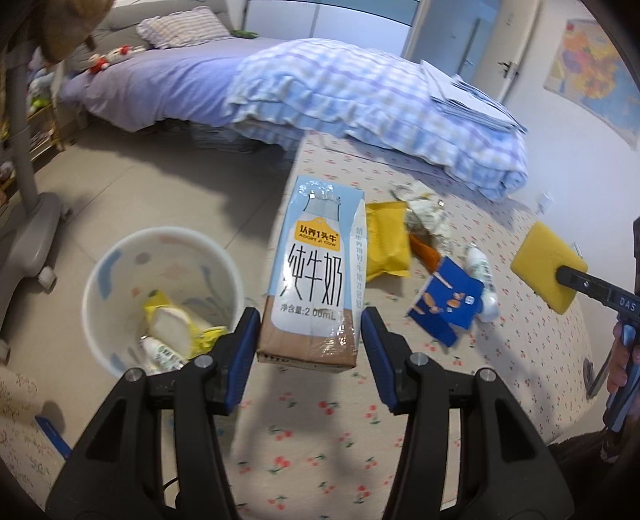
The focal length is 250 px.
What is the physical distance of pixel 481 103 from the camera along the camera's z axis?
37.5 centimetres

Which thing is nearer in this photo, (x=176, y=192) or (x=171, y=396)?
(x=171, y=396)

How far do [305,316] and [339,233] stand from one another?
5.5 centimetres

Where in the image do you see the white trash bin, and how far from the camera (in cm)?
(160, 240), 26.1 cm

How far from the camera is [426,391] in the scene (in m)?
0.060

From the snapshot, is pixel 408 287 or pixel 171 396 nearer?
pixel 171 396

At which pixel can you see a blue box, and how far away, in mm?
[448, 304], 239 mm

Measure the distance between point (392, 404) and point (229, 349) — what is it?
0.202ft

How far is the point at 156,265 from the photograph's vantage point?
28.5 cm

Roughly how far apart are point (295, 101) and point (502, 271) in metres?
0.508

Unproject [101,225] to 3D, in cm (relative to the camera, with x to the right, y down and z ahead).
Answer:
(-66.8, -8.5, 57.1)

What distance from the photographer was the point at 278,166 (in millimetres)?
901

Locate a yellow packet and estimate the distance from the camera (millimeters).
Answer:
(388,240), 271 millimeters

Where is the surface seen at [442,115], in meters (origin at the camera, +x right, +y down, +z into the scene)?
(0.262, -0.270, 0.383)

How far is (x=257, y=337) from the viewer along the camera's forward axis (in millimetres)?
106

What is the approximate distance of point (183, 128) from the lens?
35.78 inches

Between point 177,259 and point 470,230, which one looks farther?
point 470,230

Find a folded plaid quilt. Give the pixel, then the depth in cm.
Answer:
(360,92), 40.8 cm

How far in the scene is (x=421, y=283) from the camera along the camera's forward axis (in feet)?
0.923

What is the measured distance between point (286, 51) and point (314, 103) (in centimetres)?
15.6

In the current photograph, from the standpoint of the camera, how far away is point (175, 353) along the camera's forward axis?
0.954 feet
